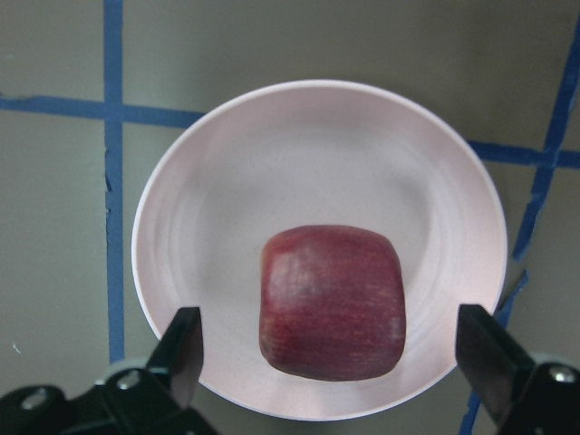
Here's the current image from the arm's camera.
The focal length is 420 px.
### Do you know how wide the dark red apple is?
2.4 in.

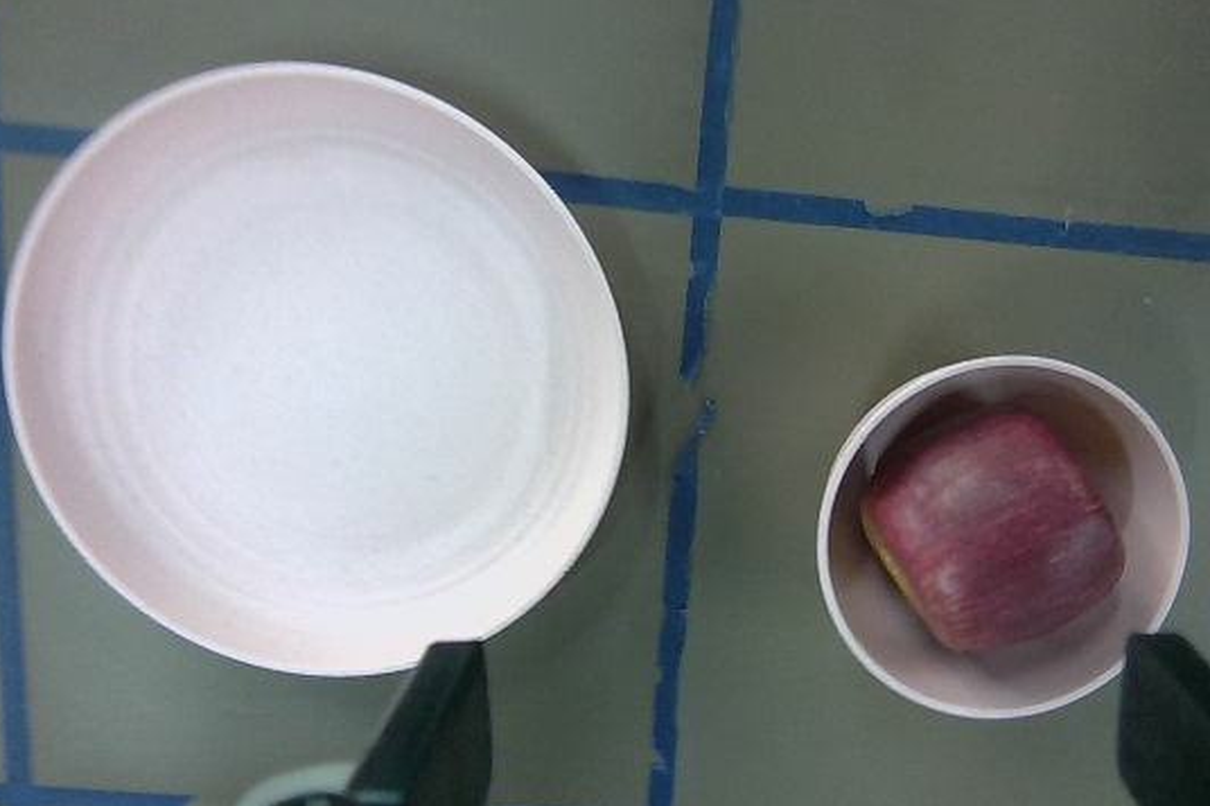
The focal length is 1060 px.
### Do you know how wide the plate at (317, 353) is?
7.7 in.

